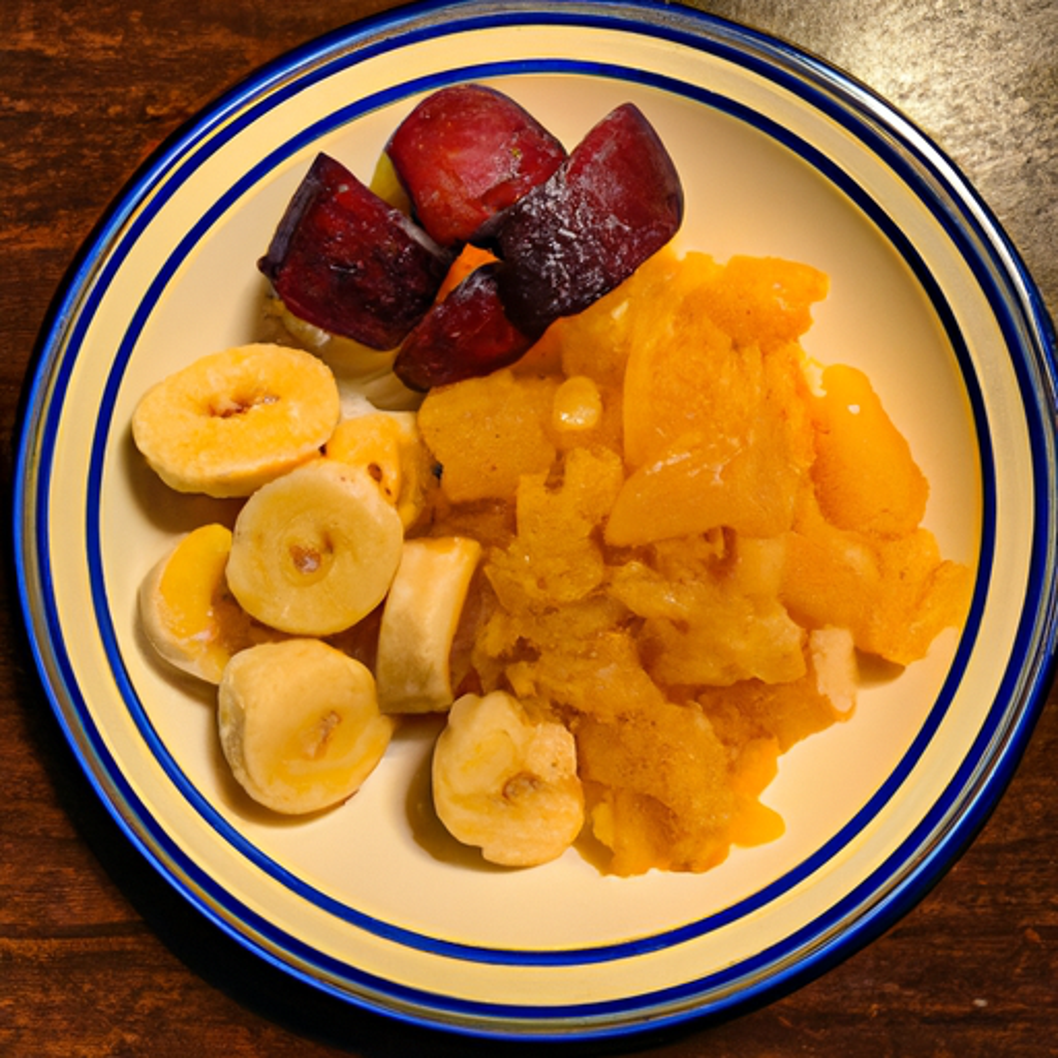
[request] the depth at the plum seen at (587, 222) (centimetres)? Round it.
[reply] The plum seen at (587, 222) has a depth from the camera of 28 cm.
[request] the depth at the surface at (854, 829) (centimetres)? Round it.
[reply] The surface at (854, 829) has a depth from the camera of 30 cm.
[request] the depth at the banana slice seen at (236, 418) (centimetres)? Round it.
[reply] The banana slice seen at (236, 418) has a depth from the camera of 29 cm.
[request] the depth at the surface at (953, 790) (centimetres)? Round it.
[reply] The surface at (953, 790) has a depth from the camera of 29 cm.
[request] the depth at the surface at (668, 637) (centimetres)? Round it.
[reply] The surface at (668, 637) has a depth from the camera of 29 cm.
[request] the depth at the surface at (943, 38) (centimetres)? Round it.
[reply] The surface at (943, 38) has a depth from the camera of 32 cm.
